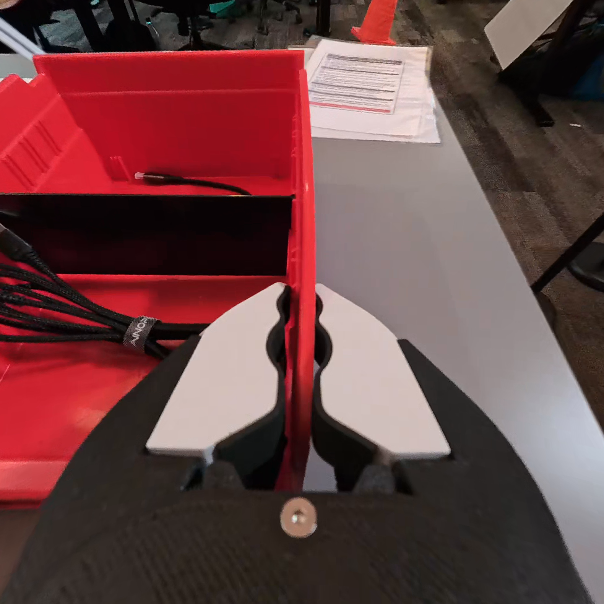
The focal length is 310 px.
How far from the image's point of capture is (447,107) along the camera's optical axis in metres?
1.890

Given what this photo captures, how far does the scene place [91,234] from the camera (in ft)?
0.665

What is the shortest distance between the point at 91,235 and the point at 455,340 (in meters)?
0.256

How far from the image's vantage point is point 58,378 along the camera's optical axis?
0.193m

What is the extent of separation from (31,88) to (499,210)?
1.577 meters

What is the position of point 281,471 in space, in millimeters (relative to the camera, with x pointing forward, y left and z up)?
(113, 8, -62)

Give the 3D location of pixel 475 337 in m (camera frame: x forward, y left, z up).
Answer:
(0.215, -0.121, -0.025)

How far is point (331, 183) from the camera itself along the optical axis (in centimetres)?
31.5

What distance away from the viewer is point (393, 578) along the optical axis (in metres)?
0.044

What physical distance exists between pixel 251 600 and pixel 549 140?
2.294 metres

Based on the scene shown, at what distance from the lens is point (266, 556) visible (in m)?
0.046

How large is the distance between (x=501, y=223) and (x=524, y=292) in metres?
1.321

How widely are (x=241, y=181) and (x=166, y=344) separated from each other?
0.618 ft

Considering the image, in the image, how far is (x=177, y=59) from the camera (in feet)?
0.798

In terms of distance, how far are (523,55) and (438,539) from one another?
9.178 feet

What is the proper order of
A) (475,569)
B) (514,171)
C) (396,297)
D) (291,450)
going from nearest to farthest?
(475,569) < (291,450) < (396,297) < (514,171)

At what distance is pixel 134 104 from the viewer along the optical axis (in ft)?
0.874

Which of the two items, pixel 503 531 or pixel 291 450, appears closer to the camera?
pixel 503 531

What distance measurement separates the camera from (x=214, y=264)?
22.2cm

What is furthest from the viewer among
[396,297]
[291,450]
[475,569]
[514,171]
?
[514,171]

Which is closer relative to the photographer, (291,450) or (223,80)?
(291,450)

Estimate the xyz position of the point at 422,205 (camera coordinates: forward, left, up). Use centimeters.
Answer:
(29.4, -11.4, 9.2)

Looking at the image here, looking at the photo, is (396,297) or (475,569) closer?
(475,569)
